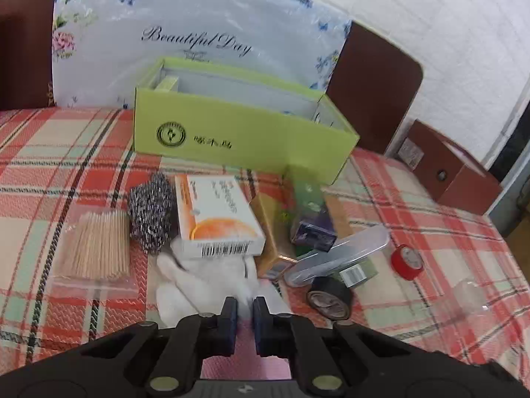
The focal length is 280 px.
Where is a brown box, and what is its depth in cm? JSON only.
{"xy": [449, 170], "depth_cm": 43.6}
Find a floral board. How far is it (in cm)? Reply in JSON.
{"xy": [193, 40], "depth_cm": 34.2}
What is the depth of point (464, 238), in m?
0.44
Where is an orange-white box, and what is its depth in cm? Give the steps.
Position in the image: (217, 215)
Opposite edges: (178, 216), (255, 215)
Size in the image = √((255 - 178)² + (216 - 215)²) = 77 px
Real size ≈ 6.5 cm
Depth = focal length × real size / size in the image = 280 × 6.5 / 77 = 23.6 cm
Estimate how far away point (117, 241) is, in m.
0.22
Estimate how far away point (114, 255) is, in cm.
21.3
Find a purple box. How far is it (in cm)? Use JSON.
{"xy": [314, 222], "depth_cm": 23.9}
